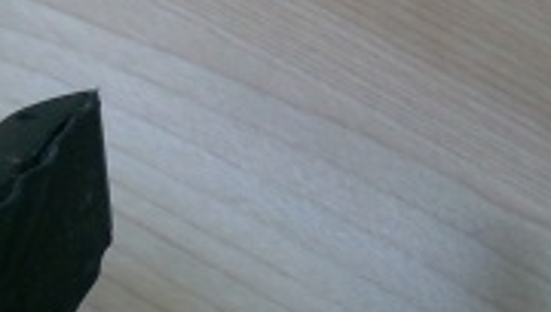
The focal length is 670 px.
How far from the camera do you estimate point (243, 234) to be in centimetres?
13.4

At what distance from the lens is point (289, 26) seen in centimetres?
14.7

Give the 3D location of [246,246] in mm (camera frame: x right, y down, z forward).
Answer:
(-5, 17, 133)

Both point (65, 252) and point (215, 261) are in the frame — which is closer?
point (65, 252)

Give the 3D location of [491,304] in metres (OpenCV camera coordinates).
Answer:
(0.041, 0.028, 0.128)

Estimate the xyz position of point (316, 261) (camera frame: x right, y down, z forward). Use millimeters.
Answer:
(8, 20, 131)

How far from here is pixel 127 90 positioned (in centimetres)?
14.4

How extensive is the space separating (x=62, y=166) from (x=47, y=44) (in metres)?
0.074

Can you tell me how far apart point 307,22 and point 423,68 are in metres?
0.028

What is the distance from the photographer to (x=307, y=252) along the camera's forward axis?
0.433 ft

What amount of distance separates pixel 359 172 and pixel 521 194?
0.109ft

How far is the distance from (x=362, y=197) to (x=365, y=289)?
0.058 feet

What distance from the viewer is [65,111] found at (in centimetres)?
8.8

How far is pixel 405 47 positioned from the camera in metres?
0.144

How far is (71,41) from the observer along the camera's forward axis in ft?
0.485

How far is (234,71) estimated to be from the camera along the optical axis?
0.144m

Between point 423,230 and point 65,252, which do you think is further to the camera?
point 423,230

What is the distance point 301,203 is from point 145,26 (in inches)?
2.08

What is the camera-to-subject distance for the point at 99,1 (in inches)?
5.92

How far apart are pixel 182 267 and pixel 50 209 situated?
0.055 meters
